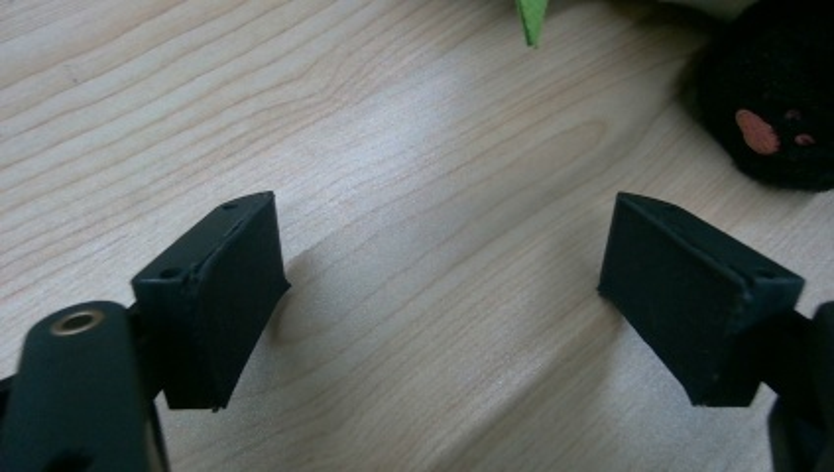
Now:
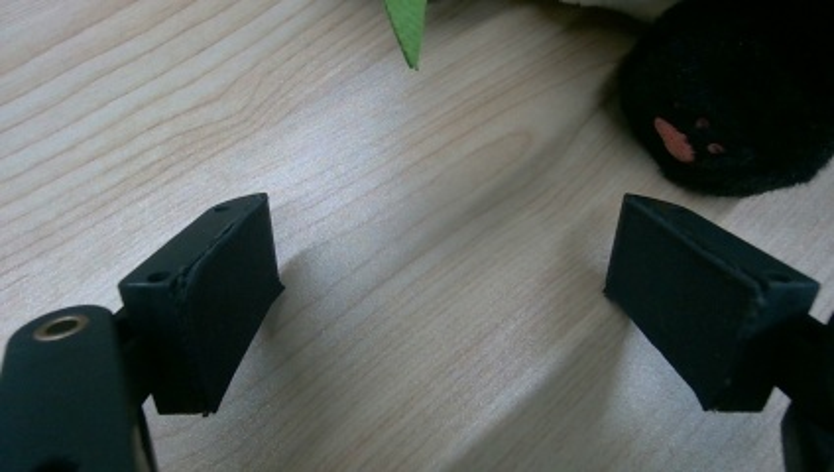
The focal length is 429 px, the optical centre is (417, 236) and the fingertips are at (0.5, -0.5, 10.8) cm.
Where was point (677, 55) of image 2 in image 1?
[771, 46]
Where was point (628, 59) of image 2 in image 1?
[708, 53]
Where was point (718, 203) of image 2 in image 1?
[793, 197]
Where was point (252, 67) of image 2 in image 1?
[332, 49]
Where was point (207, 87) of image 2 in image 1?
[290, 66]
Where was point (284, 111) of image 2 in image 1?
[365, 91]
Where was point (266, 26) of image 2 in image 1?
[344, 10]
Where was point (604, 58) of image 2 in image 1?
[675, 53]
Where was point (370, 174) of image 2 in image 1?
[450, 155]
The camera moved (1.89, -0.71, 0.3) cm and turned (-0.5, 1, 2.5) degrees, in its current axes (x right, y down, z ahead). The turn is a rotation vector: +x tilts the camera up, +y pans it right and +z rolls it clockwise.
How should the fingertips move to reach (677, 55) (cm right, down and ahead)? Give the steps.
Match in image 1: (771, 46)
Lens distortion: small
With the camera's turn undone = (771, 46) rotated by (0.5, -1, -2.5) degrees = (751, 29)
Parallax in x = 751 − 677 = 74 px
Pixels from centre = 751 − 417 = 334 px
Depth = (focal length × move right − pixels from centre × move ahead) / parallax = (429 × 1.89 − 334 × 0.3) / 74 = (810.81 − 100.2) / 74 = 710.61 / 74 = 9.6 cm
Right of the camera = (x − centre x) × depth / focal length = (677 − 417) × 9.6 / 429 = 5.8 cm
Down from the camera = (y − centre y) × depth / focal length = (55 − 236) × 9.6 / 429 = -4.1 cm
Offset = (right, down, depth) − fingertips = (5.8, -4.1, 9.6) − (0.5, -0.5, 10.8) = (5.3, -3.6, -1.2) cm
Between the fingers? no
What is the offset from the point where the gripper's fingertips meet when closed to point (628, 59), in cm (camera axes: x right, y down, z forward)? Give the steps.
Match in image 1: (708, 53)
Lens distortion: small
With the camera's turn undone = (708, 53) rotated by (0.5, -1, -2.5) degrees = (690, 38)
Parallax in x = 690 − 628 = 62 px
Pixels from centre = 690 − 417 = 273 px
Depth = (focal length × move right − pixels from centre × move ahead) / parallax = (429 × 1.89 − 273 × 0.3) / 62 = (810.81 − 81.9) / 62 = 728.91 / 62 = 11.8 cm
Right of the camera = (x − centre x) × depth / focal length = (628 − 417) × 11.8 / 429 = 5.8 cm
Down from the camera = (y − centre y) × depth / focal length = (59 − 236) × 11.8 / 429 = -4.9 cm
Offset = (right, down, depth) − fingertips = (5.8, -4.9, 11.8) − (0.5, -0.5, 10.8) = (5.3, -4.4, 1.0) cm
Between the fingers? no
